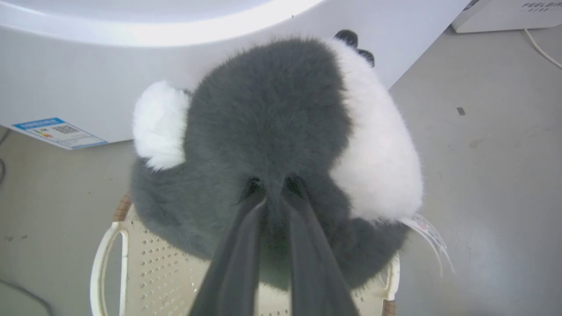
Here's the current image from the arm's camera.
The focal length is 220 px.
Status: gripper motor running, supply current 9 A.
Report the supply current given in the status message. The supply current is 9 A.
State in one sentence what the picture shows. The picture shows a gripper at a fluffy dark grey and white plush item on top of a cream basket, next to a big white rounded object.
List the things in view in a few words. Plush item, basket, gripper, white rounded object, label, cables, floor.
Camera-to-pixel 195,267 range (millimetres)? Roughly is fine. Around 352 mm.
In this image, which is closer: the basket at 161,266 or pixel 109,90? Pixel 109,90 is nearer the lens.
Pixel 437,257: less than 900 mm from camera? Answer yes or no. Yes.
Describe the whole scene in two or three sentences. A gripper reaches down to a dark grey and white plush item resting over a cream perforated basket with handles. Behind it is a large, glossy white rounded object with a blue and white label. The floor around them is grey, with a cable and part of a white object near the upper right corner.
